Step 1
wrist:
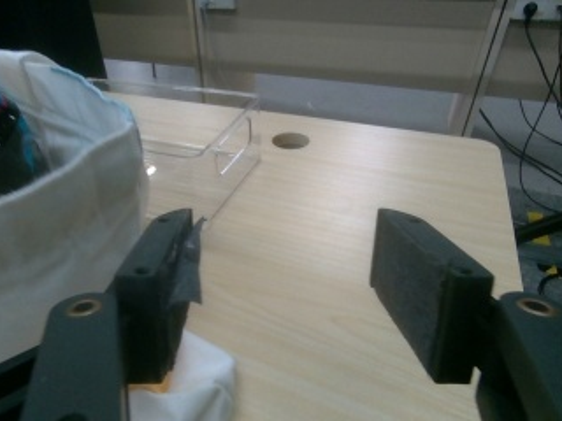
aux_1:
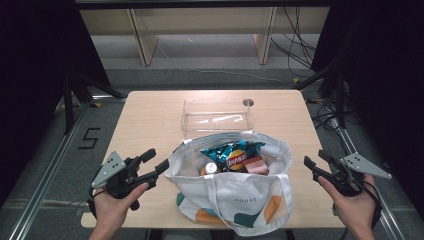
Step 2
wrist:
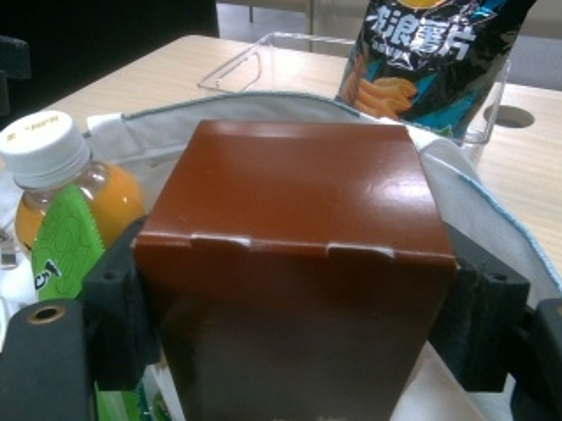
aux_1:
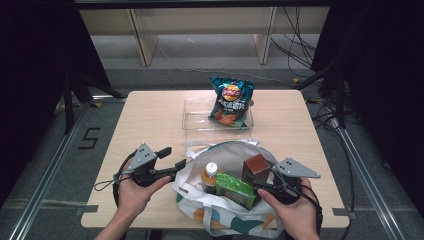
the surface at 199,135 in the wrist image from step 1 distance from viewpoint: 52.3 cm
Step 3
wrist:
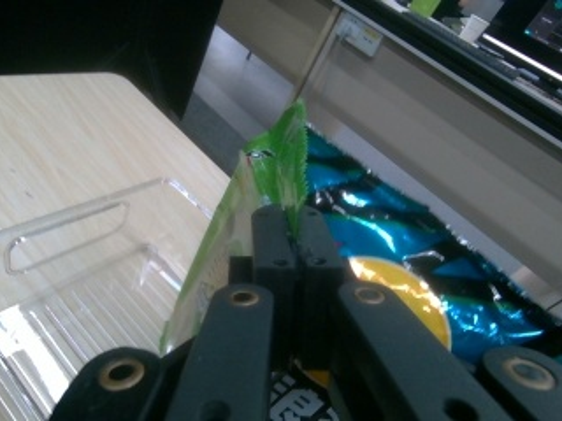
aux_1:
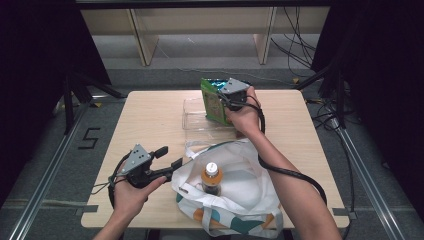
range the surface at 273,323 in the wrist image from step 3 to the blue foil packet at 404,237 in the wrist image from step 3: 9.9 cm
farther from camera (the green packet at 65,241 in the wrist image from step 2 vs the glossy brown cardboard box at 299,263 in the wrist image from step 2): The green packet
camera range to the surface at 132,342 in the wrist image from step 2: 7.0 cm
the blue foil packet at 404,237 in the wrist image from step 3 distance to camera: 14.9 cm
